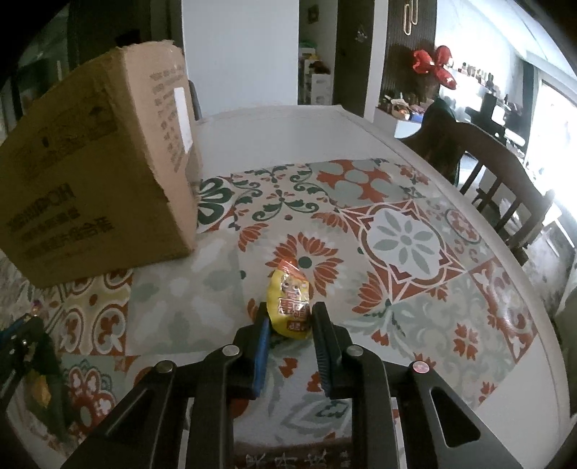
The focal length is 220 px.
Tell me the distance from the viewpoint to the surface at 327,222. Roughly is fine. It's roughly 18 centimeters from the lens.
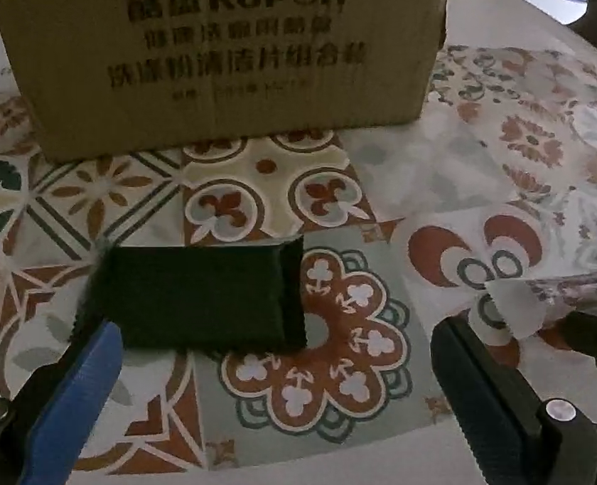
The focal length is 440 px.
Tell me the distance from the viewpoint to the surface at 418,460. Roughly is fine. It's roughly 14 centimeters from the lens.
